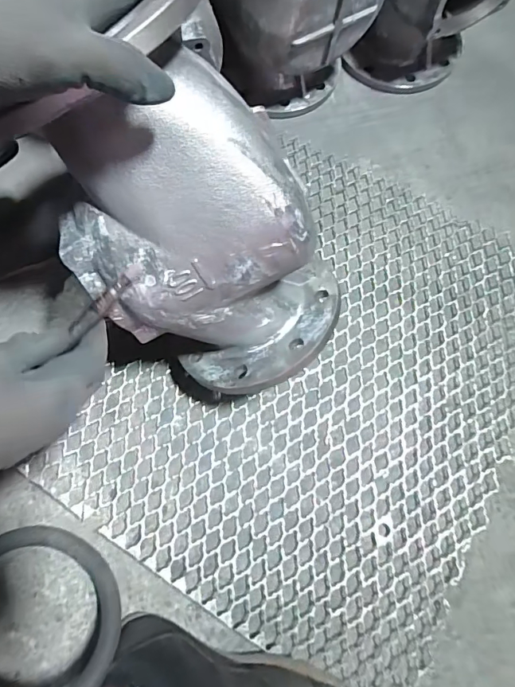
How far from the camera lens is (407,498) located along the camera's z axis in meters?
0.628

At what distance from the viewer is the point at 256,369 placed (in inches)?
20.38

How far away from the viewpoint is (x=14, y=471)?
1.929 ft

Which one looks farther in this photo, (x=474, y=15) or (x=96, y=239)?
(x=474, y=15)

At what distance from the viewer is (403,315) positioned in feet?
2.194

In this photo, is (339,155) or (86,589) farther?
(339,155)

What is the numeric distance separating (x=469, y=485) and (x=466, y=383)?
12.3 centimetres

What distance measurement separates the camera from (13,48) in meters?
0.204

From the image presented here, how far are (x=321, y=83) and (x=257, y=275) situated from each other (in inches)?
19.90

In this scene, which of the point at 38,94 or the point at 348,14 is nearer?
the point at 38,94

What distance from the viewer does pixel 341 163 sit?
700 millimetres

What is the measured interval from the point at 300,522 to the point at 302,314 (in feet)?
0.845

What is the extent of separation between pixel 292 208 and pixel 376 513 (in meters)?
0.415

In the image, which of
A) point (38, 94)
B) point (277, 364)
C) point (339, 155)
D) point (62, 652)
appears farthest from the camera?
point (339, 155)

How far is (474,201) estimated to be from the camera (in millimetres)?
712

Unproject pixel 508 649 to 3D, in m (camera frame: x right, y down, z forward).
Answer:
(0.271, 0.324, 0.619)

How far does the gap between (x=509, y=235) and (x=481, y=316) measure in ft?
0.451

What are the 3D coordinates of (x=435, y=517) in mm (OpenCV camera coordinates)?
(207, 196, 627)

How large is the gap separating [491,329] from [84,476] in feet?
1.885

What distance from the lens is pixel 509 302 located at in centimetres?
67.4

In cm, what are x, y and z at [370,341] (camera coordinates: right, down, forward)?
(15.1, -1.4, 66.1)

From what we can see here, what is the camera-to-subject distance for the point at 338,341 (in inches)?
25.92

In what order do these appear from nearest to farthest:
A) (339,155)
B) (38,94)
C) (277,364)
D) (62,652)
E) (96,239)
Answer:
1. (38,94)
2. (96,239)
3. (277,364)
4. (62,652)
5. (339,155)
